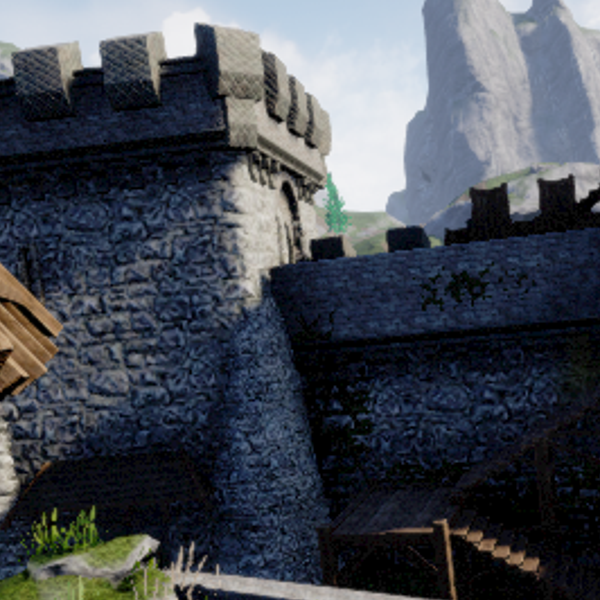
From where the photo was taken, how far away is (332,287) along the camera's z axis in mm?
22788

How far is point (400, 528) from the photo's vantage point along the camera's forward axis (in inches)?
685

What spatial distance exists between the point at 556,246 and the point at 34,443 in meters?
16.8

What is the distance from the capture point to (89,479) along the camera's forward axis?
2307 centimetres

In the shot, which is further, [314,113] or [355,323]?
[314,113]

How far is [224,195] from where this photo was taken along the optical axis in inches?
875

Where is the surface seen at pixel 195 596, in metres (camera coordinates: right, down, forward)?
(-1.64, 5.01, 12.57)

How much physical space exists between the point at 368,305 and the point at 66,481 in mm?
10367

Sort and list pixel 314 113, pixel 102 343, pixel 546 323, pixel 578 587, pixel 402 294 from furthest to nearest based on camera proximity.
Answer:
1. pixel 314 113
2. pixel 102 343
3. pixel 402 294
4. pixel 546 323
5. pixel 578 587

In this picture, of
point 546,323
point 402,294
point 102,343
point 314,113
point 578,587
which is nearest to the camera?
point 578,587

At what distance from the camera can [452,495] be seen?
61.5 ft

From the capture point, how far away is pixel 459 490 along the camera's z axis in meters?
18.7

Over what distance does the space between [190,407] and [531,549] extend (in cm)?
1088

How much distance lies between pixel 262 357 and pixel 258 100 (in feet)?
24.5

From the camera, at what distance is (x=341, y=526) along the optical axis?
18532mm

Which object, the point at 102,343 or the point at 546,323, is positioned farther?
the point at 102,343

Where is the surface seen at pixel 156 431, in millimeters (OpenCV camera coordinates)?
(-4038, 4039, 23010)

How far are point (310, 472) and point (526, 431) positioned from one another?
6.75 metres

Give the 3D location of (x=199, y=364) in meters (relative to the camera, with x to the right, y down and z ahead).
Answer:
(-2.74, 1.98, 22.61)

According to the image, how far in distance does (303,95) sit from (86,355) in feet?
38.1

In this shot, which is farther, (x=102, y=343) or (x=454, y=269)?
(x=102, y=343)

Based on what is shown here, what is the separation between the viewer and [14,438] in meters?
24.1

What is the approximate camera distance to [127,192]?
2293 centimetres
